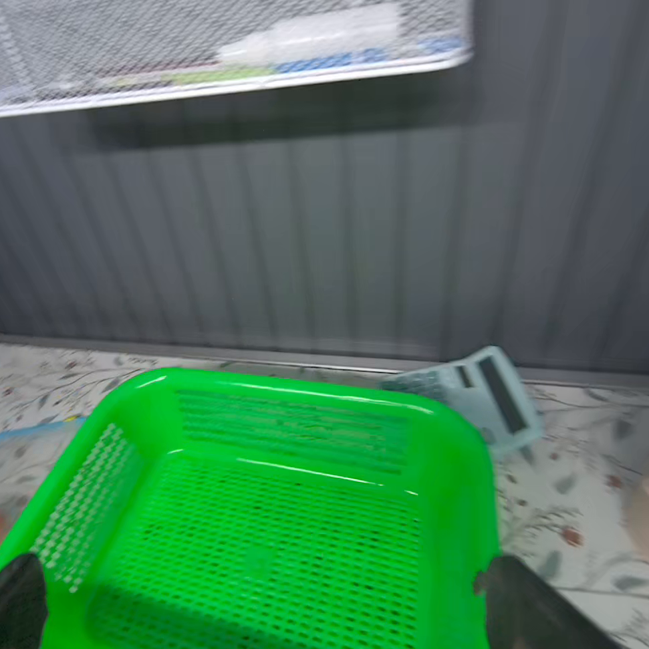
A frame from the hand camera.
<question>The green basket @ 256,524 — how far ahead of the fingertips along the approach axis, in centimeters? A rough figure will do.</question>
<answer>25 centimeters</answer>
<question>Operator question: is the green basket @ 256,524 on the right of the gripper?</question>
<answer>no</answer>
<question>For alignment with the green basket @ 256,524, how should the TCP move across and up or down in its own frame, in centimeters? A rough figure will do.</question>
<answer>2 centimeters to the left, then 28 centimeters down</answer>
